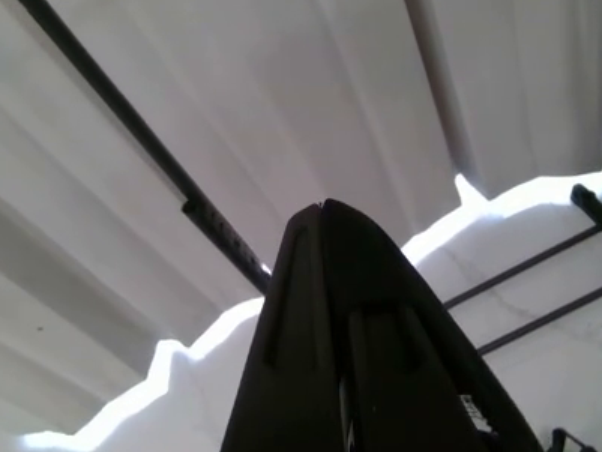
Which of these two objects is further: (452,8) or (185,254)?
(185,254)

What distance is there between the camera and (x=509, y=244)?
1.280 metres

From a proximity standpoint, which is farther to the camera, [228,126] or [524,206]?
[524,206]

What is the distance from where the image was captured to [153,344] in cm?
134.5

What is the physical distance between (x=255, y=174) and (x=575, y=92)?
2.413 ft

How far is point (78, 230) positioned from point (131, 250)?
0.132 meters

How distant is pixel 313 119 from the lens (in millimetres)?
1009

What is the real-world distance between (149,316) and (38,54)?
696 mm

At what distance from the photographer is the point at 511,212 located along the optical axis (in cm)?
132.7

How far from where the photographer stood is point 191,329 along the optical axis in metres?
1.363

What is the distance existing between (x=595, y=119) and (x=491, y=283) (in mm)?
451

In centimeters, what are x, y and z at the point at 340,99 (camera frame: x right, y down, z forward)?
(7.9, -25.6, 100.2)

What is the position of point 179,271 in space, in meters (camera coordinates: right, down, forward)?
(-0.306, 0.114, 1.221)

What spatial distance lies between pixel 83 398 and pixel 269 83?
0.997 meters

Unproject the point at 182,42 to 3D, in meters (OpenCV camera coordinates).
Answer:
(-0.205, -0.317, 0.843)

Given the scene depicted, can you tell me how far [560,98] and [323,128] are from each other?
0.553 metres

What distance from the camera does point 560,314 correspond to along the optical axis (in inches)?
44.67

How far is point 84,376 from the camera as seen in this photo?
1259 mm

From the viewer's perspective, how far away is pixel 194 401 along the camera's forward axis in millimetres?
1341

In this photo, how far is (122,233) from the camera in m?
1.086

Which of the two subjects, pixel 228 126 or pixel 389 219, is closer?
pixel 228 126
